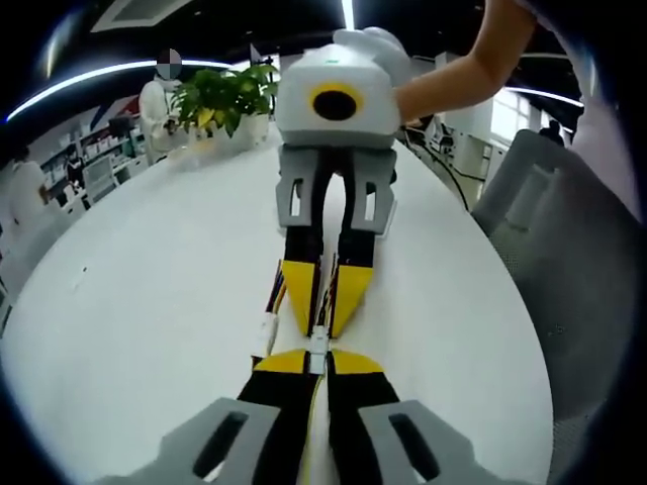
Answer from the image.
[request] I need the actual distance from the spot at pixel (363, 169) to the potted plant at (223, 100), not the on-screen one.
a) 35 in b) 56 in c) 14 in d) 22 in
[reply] d
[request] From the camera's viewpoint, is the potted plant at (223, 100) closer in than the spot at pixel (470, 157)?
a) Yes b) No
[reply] a
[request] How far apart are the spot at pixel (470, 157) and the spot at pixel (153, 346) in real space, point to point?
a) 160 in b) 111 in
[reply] a
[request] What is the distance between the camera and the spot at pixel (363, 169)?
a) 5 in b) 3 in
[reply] a
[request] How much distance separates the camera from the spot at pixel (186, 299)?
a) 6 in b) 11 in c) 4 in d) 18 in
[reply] a
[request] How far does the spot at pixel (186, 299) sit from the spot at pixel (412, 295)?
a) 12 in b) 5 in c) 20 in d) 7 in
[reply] d
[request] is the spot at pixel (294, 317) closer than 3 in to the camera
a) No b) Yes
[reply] a
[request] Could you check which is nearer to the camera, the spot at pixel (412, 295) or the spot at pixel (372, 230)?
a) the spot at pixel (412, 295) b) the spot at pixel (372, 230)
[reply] b
